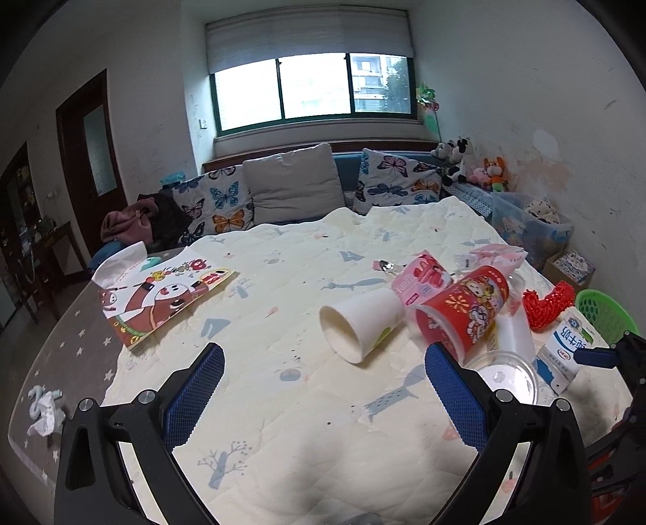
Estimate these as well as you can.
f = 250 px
1. If I drew a straight line from the red printed cup @ 458,316 to the quilted bed cover @ 301,436, how long would it be? Give it in centimetres. Answer in JSON.
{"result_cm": 18.9}
2. What's farther from the viewpoint: the red printed cup @ 458,316 or the white paper cup @ 357,323? Answer in JSON.
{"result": "white paper cup"}
3. The white paper cup @ 357,323 — how wide is it in reality? Give it in centimetres. Answer in JSON.
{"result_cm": 6.2}
